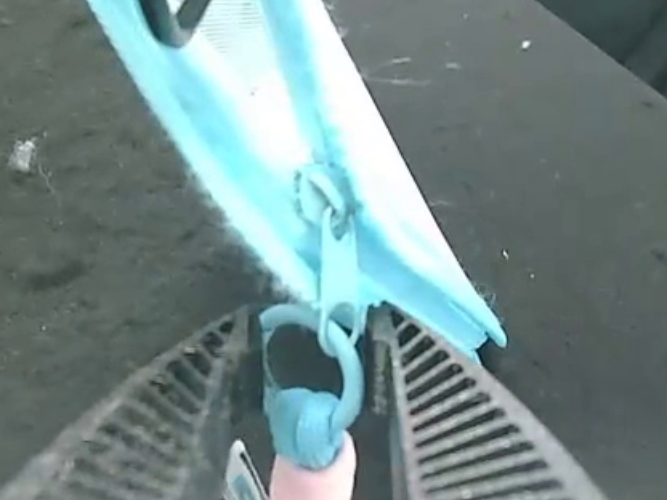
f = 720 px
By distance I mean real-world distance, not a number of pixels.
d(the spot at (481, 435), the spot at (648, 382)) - 22.7 cm
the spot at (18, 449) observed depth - 22.4 cm
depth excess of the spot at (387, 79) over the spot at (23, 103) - 7.4 cm
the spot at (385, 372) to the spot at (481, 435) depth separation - 2.1 cm
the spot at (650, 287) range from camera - 33.4 cm
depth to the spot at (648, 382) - 30.0 cm
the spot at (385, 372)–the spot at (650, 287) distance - 25.1 cm
